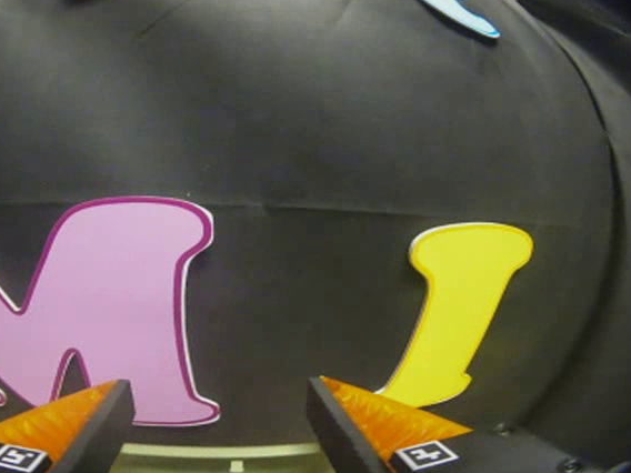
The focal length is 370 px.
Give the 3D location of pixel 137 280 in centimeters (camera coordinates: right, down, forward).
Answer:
(-14.0, 4.0, 25.1)

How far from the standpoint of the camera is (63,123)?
21.9cm

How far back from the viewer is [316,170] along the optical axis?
28.9cm

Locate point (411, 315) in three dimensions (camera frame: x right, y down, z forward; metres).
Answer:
(0.103, 0.089, 0.346)

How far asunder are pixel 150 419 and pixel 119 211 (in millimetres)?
243

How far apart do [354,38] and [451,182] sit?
18.3 cm

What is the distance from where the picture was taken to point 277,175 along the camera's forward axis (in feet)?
0.92

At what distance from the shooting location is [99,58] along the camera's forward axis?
22.4cm

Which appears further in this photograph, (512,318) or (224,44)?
(512,318)

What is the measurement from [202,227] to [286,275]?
84mm

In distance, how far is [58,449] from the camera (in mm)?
61

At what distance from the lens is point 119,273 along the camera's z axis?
0.803 feet

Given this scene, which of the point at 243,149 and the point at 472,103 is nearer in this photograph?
the point at 243,149

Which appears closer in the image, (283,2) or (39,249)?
(39,249)

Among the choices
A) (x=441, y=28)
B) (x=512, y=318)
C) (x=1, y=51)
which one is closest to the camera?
(x=1, y=51)

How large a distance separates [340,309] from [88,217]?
23.8 centimetres

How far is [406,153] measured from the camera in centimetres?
31.5

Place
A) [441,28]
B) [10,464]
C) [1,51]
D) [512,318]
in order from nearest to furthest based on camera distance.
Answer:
1. [10,464]
2. [1,51]
3. [441,28]
4. [512,318]

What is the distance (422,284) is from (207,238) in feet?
0.70

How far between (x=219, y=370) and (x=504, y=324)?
361 mm

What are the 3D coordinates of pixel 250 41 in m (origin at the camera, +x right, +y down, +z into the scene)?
(-0.043, -0.195, 0.261)

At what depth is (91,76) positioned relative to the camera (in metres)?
0.22

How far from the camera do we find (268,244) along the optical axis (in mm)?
285
